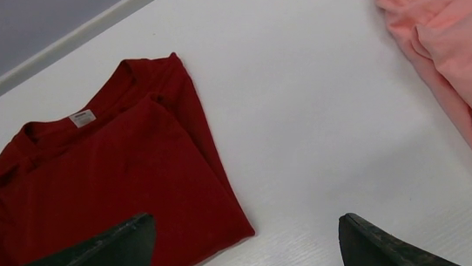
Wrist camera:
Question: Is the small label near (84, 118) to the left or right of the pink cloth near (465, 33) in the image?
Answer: Left.

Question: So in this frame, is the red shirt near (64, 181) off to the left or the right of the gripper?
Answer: Left.

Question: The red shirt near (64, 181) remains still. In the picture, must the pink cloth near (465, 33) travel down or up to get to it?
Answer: Down.

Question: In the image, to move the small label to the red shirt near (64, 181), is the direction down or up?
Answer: Down.

